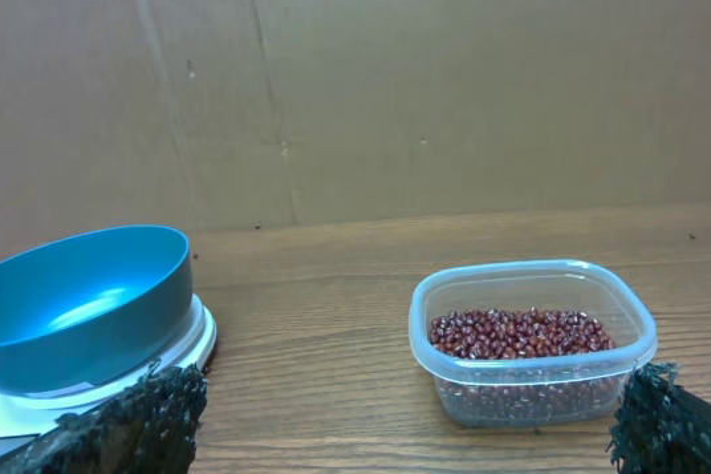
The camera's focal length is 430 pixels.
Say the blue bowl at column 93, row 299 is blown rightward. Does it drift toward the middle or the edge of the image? The middle.
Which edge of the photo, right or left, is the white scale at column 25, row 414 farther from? Right.
